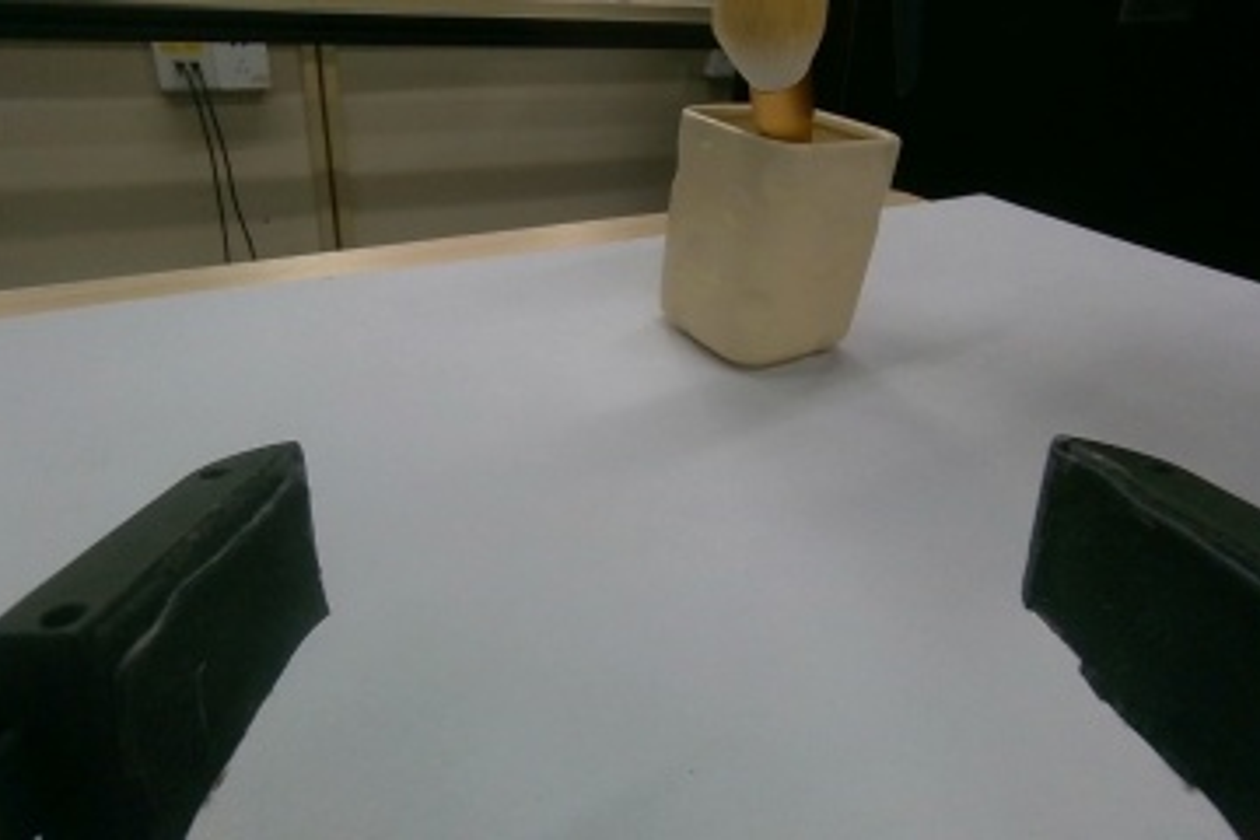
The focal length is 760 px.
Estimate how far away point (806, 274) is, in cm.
34.8
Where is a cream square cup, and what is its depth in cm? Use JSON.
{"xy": [771, 236], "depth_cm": 33.2}
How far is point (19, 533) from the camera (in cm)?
23.7
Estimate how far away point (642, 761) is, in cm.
18.8
